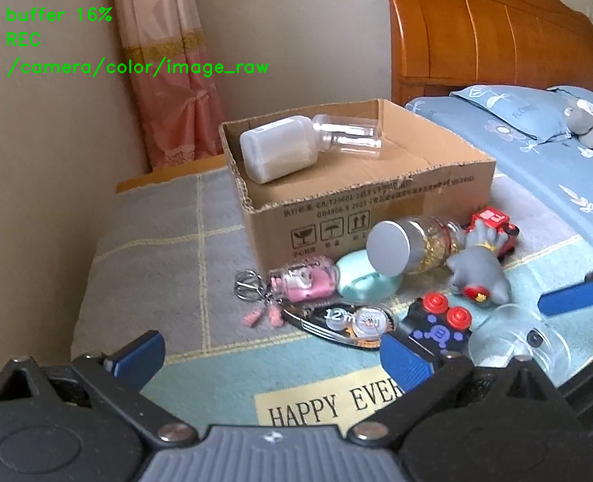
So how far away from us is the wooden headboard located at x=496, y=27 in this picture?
Roughly 101.5 centimetres
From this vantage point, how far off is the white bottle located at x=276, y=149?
Roughly 37.5 centimetres
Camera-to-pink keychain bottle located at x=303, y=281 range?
Roughly 25.8 centimetres
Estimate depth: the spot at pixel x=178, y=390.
Roughly 21.0 centimetres
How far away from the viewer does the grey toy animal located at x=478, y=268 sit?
Roughly 23.0 centimetres
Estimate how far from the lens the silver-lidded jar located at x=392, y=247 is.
Roughly 22.7 centimetres
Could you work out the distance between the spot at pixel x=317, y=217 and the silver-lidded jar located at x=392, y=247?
Roughly 6.3 centimetres
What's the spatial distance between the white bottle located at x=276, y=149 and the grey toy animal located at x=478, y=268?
Roughly 25.0 centimetres
